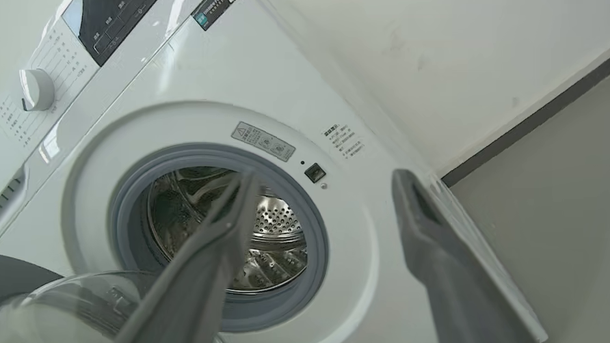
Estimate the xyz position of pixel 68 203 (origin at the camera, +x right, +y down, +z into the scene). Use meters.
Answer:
(-0.356, 0.048, 0.520)

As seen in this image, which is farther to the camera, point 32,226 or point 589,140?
point 589,140

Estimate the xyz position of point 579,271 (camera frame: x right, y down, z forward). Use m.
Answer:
(0.500, 0.184, 0.597)

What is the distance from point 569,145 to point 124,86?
0.98 meters

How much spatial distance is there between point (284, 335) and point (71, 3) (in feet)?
1.89

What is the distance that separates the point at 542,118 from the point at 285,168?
2.860ft

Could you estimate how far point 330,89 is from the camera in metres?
0.40

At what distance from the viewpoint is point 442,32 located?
2.929 ft

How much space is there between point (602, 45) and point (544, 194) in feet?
1.54

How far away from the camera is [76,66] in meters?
0.42

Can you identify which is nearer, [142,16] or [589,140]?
[142,16]

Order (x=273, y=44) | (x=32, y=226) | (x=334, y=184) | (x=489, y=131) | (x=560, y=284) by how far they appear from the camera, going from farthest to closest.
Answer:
(x=489, y=131), (x=560, y=284), (x=32, y=226), (x=334, y=184), (x=273, y=44)

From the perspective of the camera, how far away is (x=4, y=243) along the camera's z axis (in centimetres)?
55.0

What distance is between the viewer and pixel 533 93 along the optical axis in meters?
0.93

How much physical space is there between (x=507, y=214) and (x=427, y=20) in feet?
1.78

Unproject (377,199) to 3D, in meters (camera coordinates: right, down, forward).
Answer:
(0.095, 0.038, 0.452)

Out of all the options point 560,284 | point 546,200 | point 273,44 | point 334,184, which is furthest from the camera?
point 546,200

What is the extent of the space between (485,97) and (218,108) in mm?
819

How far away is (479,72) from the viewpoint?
92.3 cm

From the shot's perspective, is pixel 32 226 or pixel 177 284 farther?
pixel 32 226

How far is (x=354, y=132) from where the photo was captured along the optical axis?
417 millimetres

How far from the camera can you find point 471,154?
1.01 meters

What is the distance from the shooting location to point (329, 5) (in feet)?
2.94
